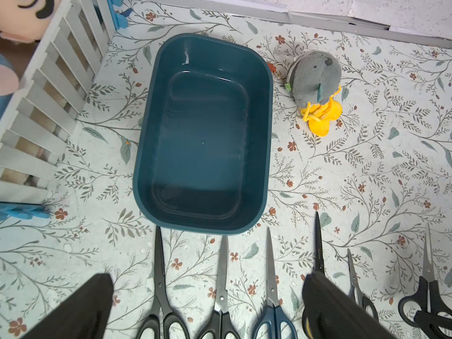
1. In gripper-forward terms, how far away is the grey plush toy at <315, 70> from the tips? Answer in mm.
The grey plush toy at <315, 70>: 271 mm.
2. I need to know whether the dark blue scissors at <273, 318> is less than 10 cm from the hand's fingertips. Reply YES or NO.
NO.
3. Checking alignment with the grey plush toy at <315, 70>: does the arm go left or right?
That's right.
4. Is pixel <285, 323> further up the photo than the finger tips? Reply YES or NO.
NO.
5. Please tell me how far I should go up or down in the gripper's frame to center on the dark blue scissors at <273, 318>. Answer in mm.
Shift 223 mm down.
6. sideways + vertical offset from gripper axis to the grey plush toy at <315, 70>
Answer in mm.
Move the gripper 144 mm right and 63 mm up.
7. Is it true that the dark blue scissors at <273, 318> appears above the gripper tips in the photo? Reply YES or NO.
NO.
